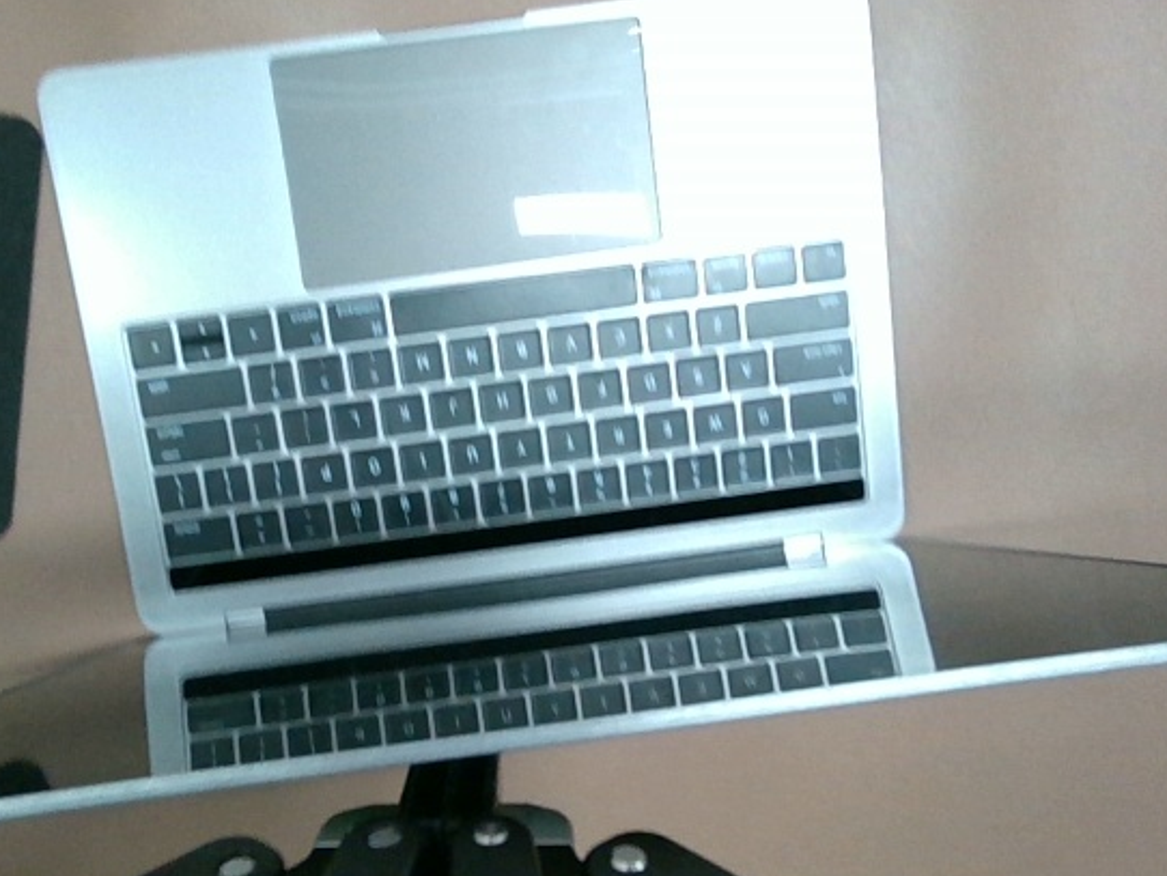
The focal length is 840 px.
Give me the depth of the laptop at column 489, row 334. (Unit: millimetres) Answer: 312
teleop here, will the laptop at column 489, row 334 fit between the pads at 200 millimetres open? (Y/N) Answer: N
